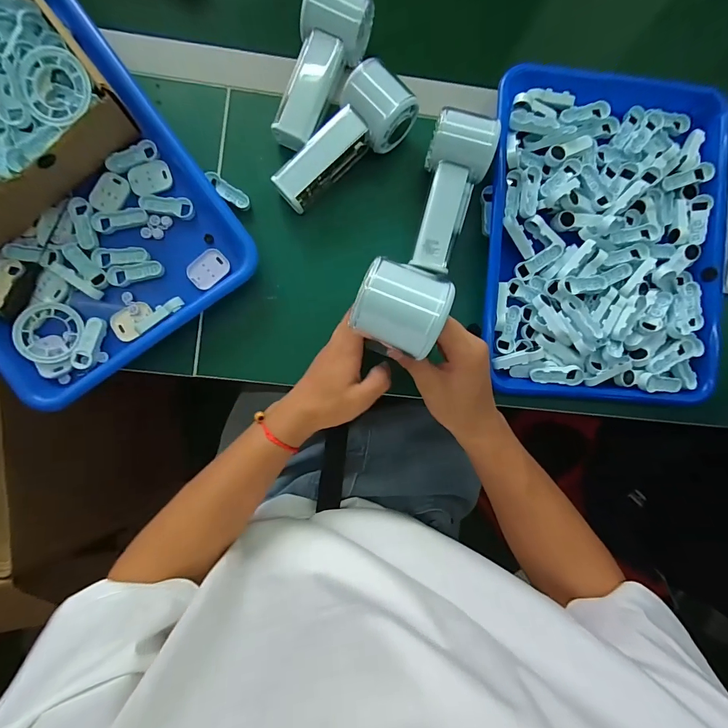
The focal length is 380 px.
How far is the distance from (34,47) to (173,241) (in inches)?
6.51

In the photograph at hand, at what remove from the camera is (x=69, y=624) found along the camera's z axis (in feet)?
0.834

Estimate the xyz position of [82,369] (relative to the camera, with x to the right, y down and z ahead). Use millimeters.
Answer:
(-268, 6, 357)

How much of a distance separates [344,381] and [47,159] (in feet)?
0.975

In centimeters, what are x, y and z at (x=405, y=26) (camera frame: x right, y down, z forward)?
(11.5, -93.7, 104.0)

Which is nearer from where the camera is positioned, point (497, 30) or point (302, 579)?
point (302, 579)

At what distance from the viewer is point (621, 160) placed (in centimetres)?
38.6

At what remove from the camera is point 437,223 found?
14.25 inches

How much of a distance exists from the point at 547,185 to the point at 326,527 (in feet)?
1.339

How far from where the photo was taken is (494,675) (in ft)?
0.681

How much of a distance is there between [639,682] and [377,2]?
54.87 inches

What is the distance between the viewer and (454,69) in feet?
3.664

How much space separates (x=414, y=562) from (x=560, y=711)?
14.3cm

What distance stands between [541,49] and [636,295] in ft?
3.590

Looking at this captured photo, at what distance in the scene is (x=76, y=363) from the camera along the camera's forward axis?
0.356 metres

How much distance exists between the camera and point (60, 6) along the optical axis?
1.104ft

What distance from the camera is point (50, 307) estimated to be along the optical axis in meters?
0.360

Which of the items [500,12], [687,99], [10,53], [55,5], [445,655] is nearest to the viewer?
[445,655]

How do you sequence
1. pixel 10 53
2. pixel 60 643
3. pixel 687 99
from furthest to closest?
pixel 687 99, pixel 10 53, pixel 60 643

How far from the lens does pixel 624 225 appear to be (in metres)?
0.397

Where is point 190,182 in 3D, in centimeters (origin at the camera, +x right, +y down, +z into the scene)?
(-16.9, -17.7, 36.5)

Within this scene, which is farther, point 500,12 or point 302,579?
point 500,12

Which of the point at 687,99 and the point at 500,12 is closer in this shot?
the point at 687,99
